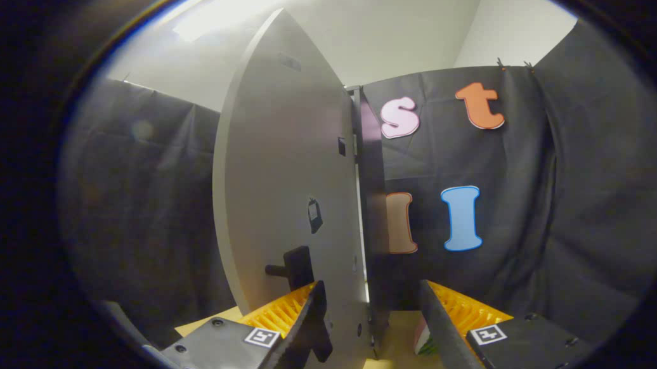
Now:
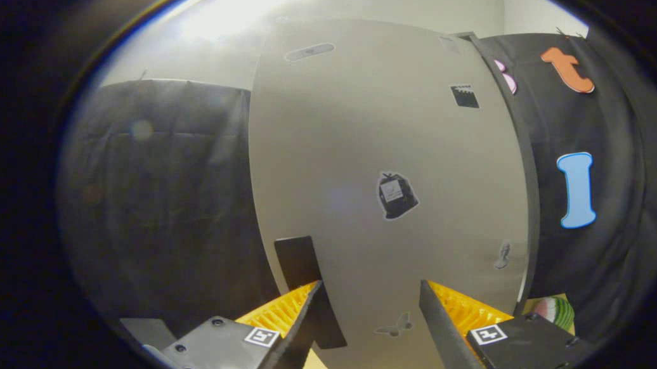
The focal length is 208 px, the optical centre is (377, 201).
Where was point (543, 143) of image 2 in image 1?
[429, 177]
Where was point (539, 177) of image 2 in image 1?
[416, 207]
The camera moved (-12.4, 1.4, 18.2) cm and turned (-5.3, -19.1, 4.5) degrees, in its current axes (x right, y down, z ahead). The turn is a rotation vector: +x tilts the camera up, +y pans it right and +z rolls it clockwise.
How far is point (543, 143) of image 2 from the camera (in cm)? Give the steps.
Match in image 1: (429, 177)
Lens distortion: too large to triangulate
Depth by eye ≈ 48.6 cm
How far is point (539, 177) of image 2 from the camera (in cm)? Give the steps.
Match in image 1: (416, 207)
Lens distortion: too large to triangulate
Depth by eye ≈ 52.3 cm
